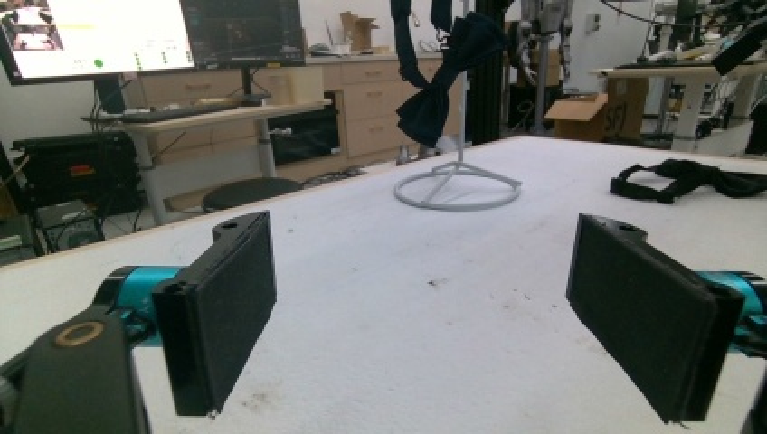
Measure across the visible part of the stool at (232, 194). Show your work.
Physical span: about 27.6 cm
Edge pixels: (203, 202), (287, 181)
Span in the image = sqrt((287 - 203)^2 + (202 - 181)^2) = 87 px
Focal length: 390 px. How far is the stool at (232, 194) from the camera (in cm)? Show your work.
Depth = focal length * physical span / span in the image = 390 * 27.6 / 87 = 123.7 cm
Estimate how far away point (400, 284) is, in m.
0.25
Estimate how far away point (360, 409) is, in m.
0.16
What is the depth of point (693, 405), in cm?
6.6
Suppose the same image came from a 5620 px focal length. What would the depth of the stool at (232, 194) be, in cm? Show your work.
Depth = focal length * physical span / span in the image = 5620 * 27.6 / 87 = 1782.9 cm
